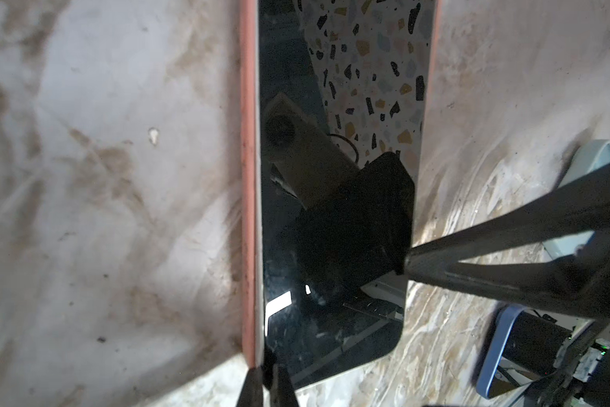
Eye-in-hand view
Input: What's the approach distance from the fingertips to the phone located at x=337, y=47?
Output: Around 5 cm.
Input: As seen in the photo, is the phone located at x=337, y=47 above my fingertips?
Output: Yes.
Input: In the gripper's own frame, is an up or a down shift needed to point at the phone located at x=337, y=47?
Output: Up.
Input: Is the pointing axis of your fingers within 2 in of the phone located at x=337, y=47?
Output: No.
